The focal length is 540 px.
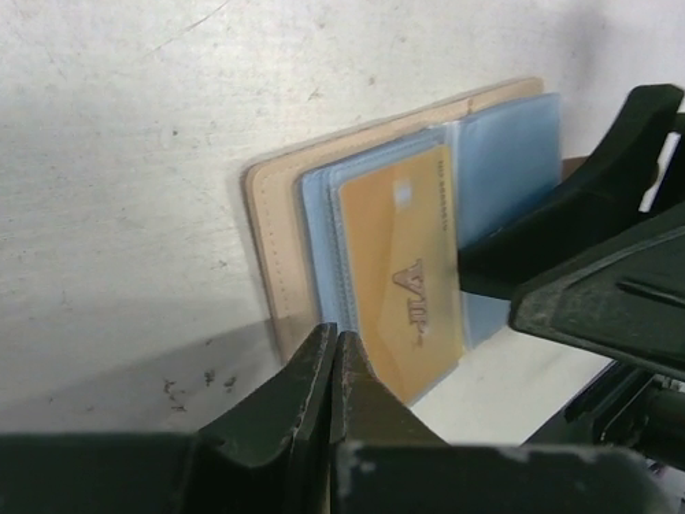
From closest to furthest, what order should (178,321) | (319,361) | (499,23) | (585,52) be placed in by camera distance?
(319,361)
(178,321)
(499,23)
(585,52)

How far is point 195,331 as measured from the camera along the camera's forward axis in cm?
14.0

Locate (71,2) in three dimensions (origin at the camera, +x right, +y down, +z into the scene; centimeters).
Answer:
(-5.4, -5.1, 11.0)

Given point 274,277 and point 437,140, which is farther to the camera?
point 437,140

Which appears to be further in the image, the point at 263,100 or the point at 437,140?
the point at 437,140

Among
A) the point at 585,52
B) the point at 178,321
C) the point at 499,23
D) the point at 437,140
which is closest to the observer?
the point at 178,321

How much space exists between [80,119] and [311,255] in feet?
0.23

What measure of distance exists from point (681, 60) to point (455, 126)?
29.4 cm

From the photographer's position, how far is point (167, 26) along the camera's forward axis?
0.12 meters

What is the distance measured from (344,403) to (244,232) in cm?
7.0

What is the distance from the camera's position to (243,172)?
144mm

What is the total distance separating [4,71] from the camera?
0.10 meters

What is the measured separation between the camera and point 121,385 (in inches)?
5.06

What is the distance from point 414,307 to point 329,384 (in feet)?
0.30

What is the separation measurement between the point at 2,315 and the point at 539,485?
0.11 m

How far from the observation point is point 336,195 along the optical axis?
0.515 ft

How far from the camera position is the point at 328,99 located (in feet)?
0.53

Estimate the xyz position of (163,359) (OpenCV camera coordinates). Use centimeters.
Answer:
(-4.5, 2.6, 13.5)

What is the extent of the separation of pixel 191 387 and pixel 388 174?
8.6 cm

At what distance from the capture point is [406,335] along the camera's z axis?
189mm

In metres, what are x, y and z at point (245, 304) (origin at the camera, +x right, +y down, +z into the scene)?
(-0.027, 0.013, 0.151)

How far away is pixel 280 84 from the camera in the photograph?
5.83 inches

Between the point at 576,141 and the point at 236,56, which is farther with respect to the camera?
the point at 576,141
